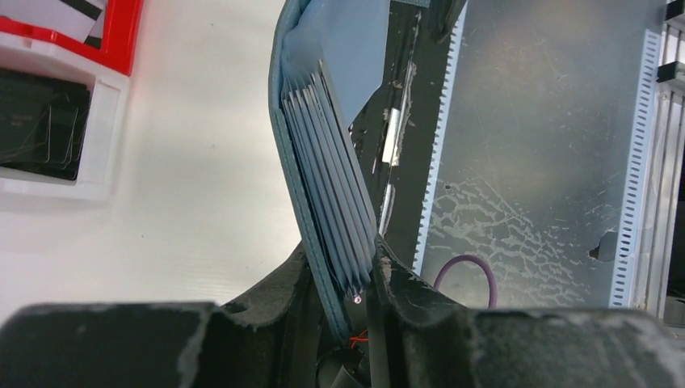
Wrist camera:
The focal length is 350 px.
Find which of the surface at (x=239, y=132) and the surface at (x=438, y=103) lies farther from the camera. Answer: The surface at (x=438, y=103).
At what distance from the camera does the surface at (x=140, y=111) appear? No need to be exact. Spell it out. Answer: Three hundred fifty-nine millimetres.
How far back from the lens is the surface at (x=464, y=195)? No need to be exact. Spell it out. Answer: Four hundred sixty-seven millimetres.
